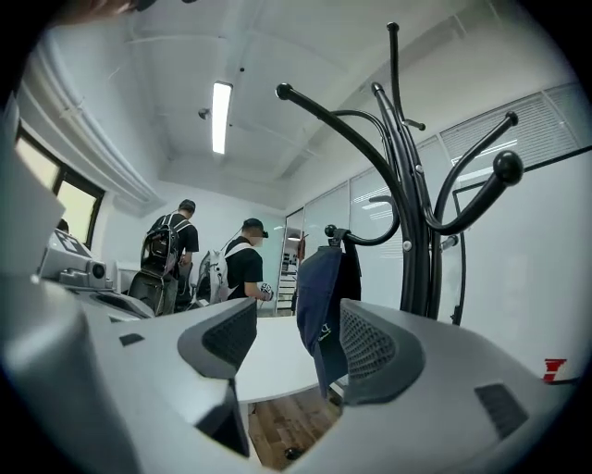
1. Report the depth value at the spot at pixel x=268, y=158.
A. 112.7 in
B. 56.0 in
A
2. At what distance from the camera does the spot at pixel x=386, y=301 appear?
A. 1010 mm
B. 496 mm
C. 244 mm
A
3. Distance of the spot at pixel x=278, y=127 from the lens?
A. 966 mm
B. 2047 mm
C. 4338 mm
B
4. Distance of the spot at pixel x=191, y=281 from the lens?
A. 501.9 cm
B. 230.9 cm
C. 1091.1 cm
B
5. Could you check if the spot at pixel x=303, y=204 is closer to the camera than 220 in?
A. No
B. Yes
B
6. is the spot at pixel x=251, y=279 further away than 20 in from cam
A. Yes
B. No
A
